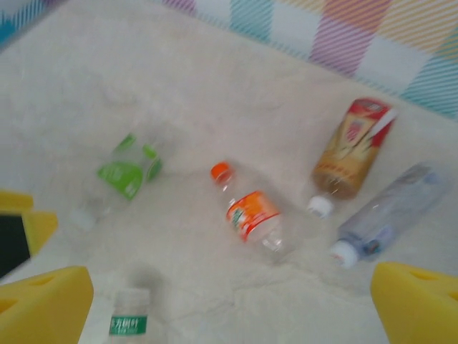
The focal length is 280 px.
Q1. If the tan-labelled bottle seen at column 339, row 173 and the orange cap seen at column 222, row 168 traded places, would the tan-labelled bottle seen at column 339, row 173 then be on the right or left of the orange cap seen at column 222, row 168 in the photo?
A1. left

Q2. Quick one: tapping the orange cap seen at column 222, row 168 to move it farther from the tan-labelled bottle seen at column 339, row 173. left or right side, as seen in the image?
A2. right

